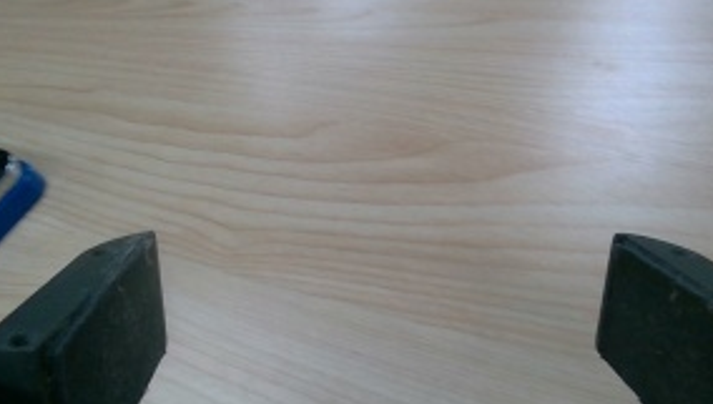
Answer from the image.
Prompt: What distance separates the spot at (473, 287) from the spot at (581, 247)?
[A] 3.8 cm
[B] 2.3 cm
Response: A

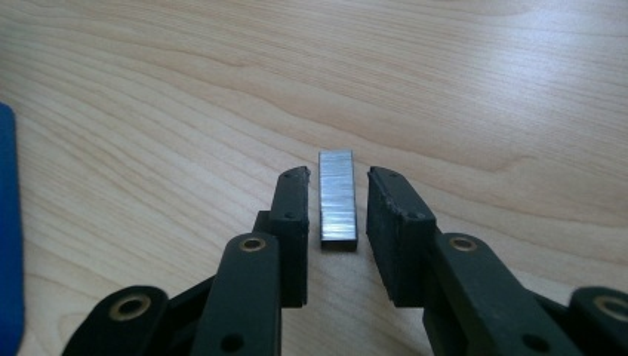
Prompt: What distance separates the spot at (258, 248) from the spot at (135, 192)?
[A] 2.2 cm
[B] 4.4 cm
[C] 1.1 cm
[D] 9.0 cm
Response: D

